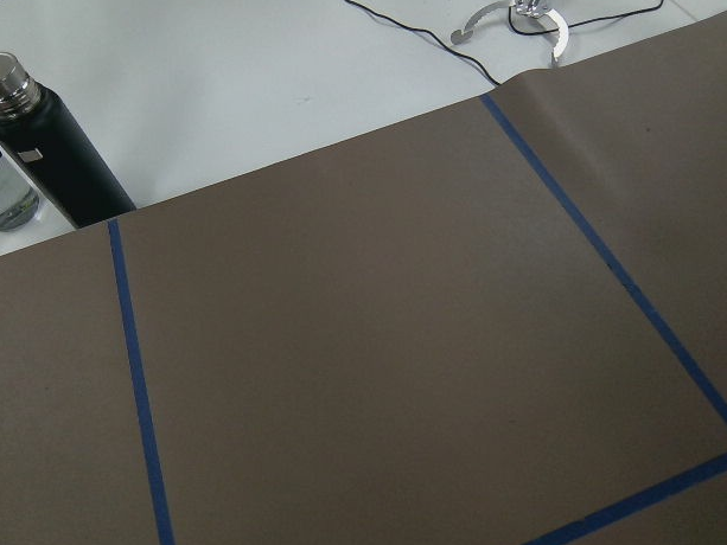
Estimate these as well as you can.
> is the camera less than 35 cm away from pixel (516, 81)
no
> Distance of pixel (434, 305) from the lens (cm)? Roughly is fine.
Estimated at 46 cm.
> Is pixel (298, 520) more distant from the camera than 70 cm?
no
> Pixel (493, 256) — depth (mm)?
Its depth is about 480 mm.
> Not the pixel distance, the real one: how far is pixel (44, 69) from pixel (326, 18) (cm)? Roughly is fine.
Approximately 44 cm.
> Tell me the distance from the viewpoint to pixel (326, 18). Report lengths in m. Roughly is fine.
Somewhere near 0.85 m.
